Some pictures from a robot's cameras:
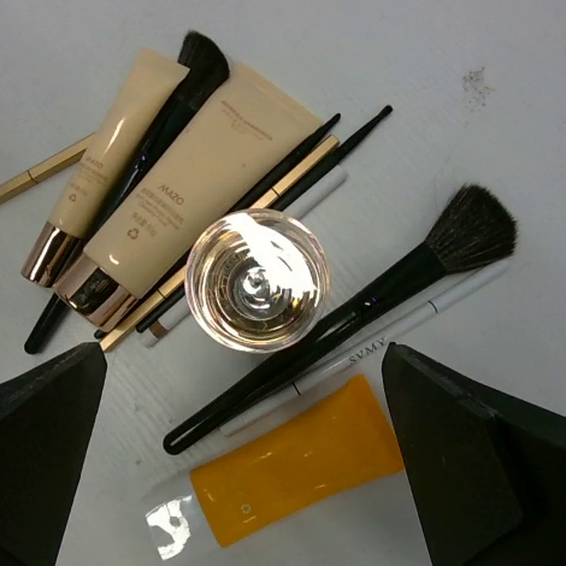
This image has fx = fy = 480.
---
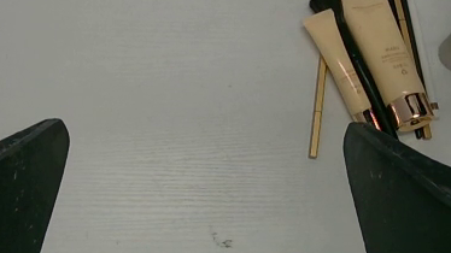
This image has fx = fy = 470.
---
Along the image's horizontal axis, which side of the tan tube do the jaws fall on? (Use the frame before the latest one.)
Right

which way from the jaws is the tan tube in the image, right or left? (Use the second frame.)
Right

